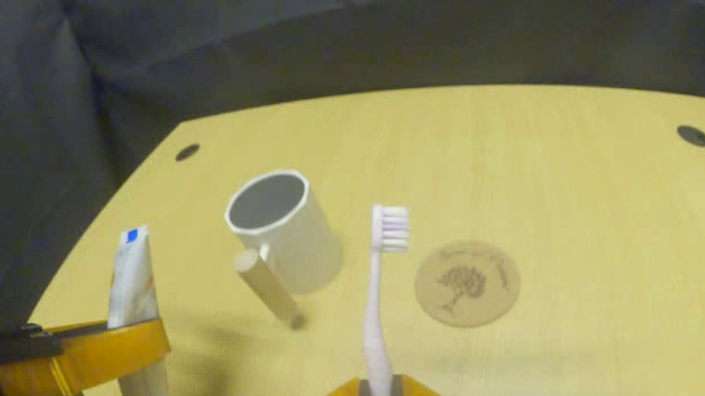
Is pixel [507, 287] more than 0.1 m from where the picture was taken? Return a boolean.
True
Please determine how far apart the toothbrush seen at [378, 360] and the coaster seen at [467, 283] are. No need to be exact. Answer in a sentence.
From the toothbrush seen at [378, 360] to the coaster seen at [467, 283] it is 0.20 m.
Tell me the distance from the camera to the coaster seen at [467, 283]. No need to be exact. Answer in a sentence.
The distance from the camera to the coaster seen at [467, 283] is 0.32 m.
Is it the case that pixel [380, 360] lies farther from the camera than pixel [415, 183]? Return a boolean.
False
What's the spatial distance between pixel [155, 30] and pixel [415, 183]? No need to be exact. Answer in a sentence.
Measured point to point, pixel [155, 30] and pixel [415, 183] are 0.76 m apart.
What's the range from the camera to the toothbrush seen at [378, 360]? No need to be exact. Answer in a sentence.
Looking through the camera, the toothbrush seen at [378, 360] is about 0.14 m away.
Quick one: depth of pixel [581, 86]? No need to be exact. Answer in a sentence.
The camera's distance to pixel [581, 86] comes out to 0.52 m.
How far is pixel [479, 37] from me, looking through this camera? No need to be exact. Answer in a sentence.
Pixel [479, 37] has a depth from the camera of 0.53 m.
